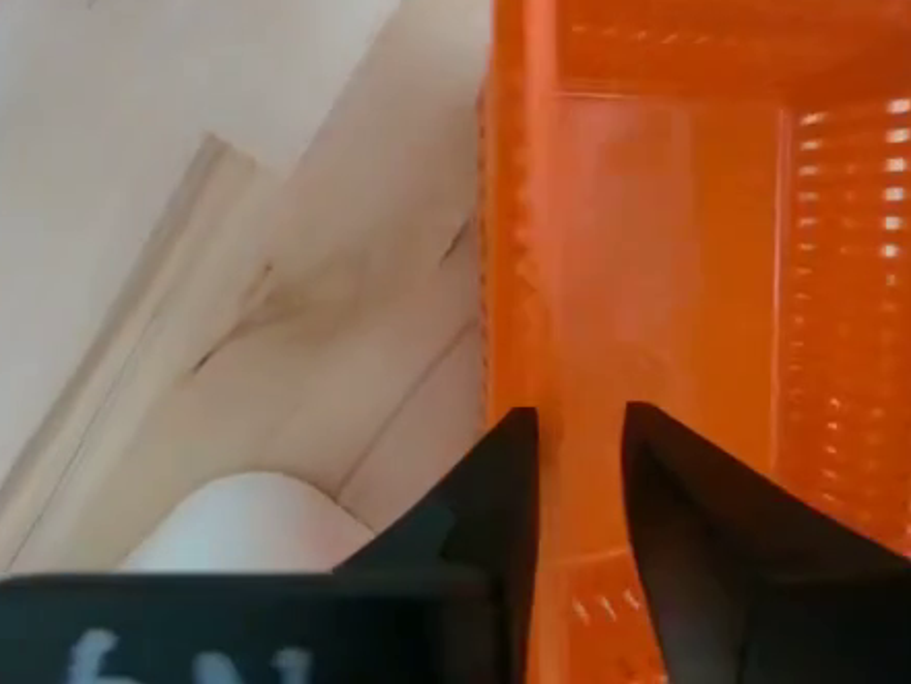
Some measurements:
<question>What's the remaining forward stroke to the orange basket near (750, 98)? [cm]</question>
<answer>About 9.1 cm.</answer>
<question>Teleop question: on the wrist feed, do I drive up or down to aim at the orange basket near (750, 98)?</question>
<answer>Up.</answer>
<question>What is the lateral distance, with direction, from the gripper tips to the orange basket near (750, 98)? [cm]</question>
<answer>5.3 cm to the right.</answer>
